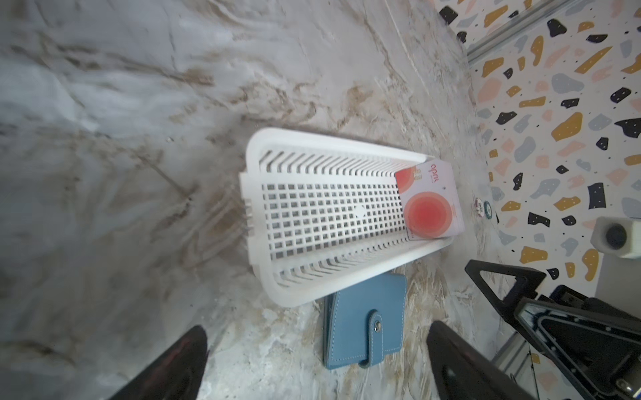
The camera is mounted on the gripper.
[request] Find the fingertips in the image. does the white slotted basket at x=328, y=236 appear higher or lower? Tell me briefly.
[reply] The white slotted basket at x=328, y=236 is higher in the image.
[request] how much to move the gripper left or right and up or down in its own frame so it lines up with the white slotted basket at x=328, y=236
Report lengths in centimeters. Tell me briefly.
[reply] Go 1.3 centimeters right and 2.9 centimeters down.
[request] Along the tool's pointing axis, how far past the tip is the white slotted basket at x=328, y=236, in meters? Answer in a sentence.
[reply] Projected onto the approach axis, the distance from the fingertips to the white slotted basket at x=328, y=236 comes to 0.119 meters.
